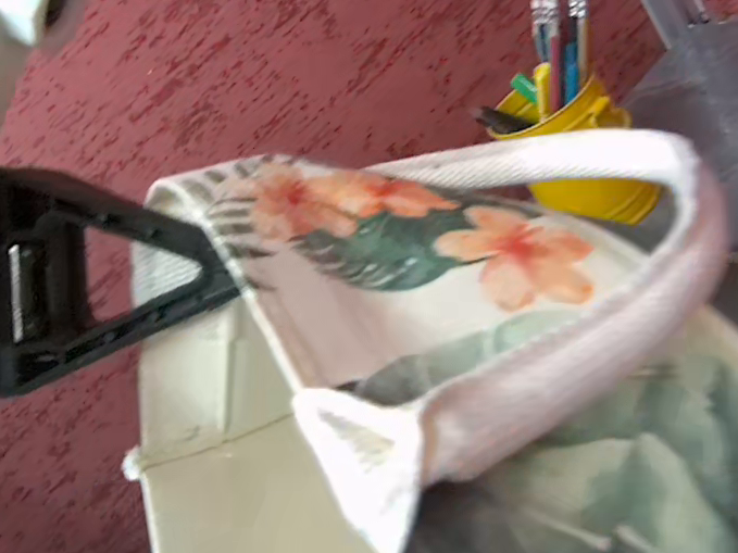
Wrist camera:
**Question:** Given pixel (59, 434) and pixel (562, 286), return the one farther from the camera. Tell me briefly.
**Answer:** It's pixel (59, 434).

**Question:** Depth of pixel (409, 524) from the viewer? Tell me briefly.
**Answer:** Roughly 5.0 inches.

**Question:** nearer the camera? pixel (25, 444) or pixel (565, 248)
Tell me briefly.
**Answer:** Closer: pixel (565, 248)

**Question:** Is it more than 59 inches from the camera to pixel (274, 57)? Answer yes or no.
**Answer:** no

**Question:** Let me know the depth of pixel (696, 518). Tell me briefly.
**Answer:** Depth: 5.4 inches.

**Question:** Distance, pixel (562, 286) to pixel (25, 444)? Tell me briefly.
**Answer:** Roughly 24.0 inches in a straight line.

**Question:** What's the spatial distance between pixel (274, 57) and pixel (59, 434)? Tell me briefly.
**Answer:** Close to 15.2 inches.

